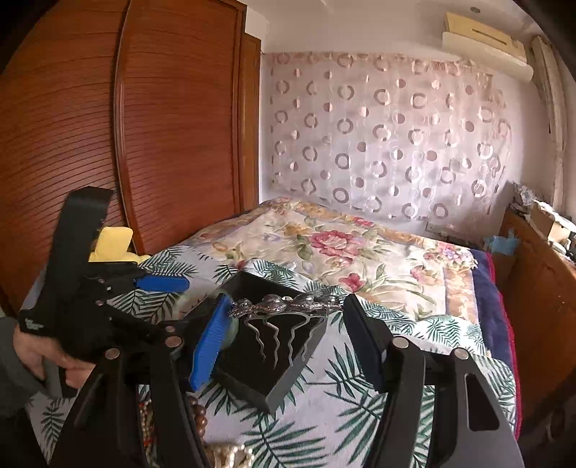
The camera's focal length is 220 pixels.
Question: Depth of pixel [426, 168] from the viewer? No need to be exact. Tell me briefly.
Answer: Maybe 149 centimetres.

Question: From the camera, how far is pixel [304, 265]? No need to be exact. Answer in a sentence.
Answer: I'd estimate 88 centimetres.

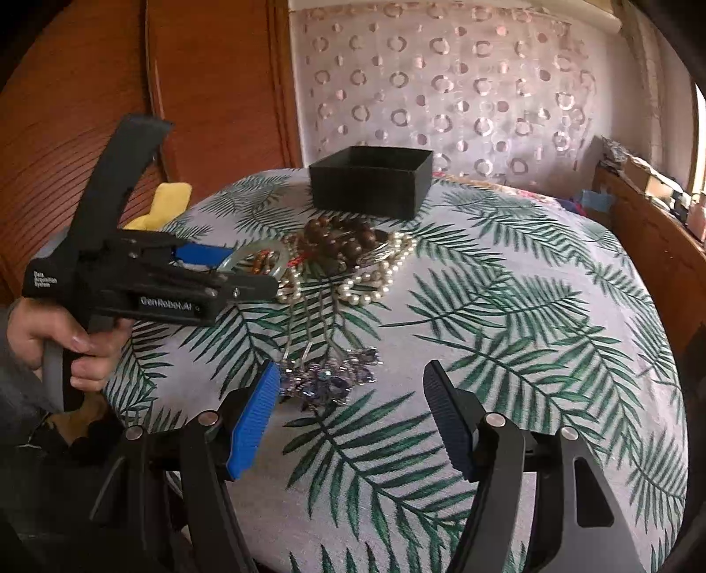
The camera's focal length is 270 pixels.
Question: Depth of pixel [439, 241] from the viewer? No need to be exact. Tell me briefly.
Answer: Maybe 25 centimetres.

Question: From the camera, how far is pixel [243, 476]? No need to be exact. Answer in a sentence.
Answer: I'd estimate 11 centimetres.

